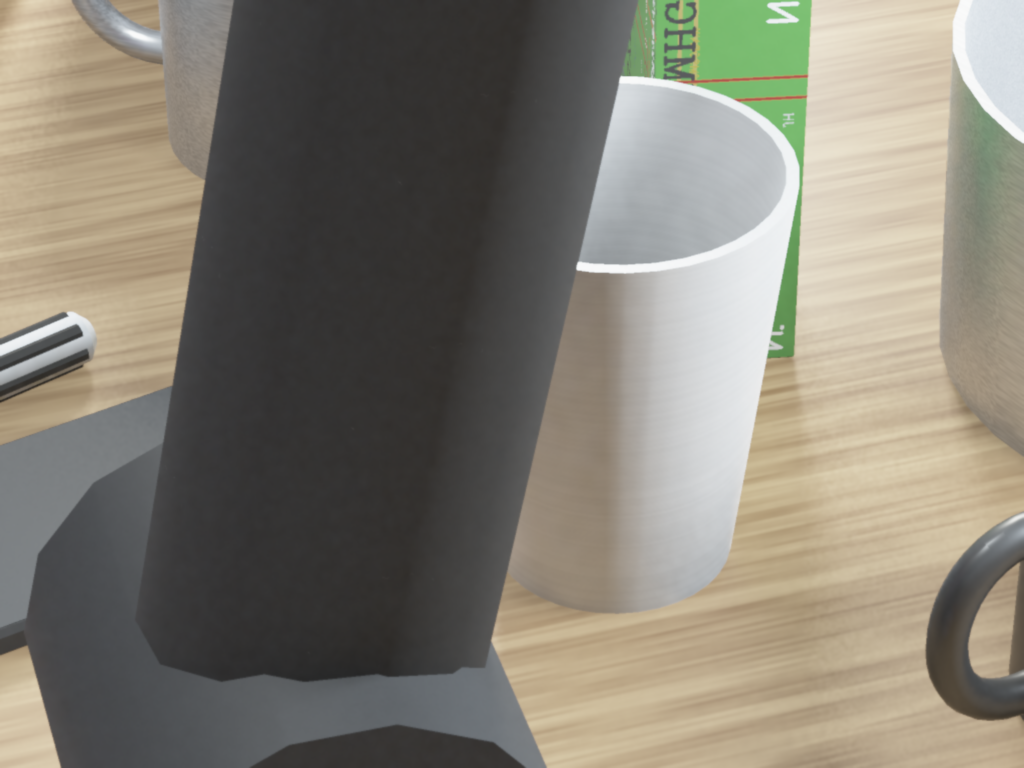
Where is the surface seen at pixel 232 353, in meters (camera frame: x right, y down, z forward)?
(-0.050, -0.005, 0.619)

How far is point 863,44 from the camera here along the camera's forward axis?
109.6cm

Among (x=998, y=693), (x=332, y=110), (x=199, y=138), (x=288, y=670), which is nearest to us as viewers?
(x=332, y=110)

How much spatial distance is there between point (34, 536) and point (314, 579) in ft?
0.871

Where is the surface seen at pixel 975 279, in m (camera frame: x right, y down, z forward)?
(0.122, -0.028, 0.914)

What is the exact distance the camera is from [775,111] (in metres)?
0.910

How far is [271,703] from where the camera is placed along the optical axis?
64.0cm

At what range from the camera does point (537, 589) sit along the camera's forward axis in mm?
874

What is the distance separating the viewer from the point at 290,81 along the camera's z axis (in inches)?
23.12

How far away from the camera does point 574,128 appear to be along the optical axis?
59.4cm

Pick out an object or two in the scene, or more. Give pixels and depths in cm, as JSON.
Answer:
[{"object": "cup", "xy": [659, 354], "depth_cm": 81.2}]

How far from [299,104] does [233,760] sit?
0.126 meters

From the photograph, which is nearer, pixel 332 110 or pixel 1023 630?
pixel 332 110

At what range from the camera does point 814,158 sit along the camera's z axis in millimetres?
1041

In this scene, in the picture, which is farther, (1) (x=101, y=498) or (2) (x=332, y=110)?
(1) (x=101, y=498)

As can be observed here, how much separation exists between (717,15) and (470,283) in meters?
0.307

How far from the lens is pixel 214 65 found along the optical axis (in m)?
1.005

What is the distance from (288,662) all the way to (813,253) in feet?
1.278
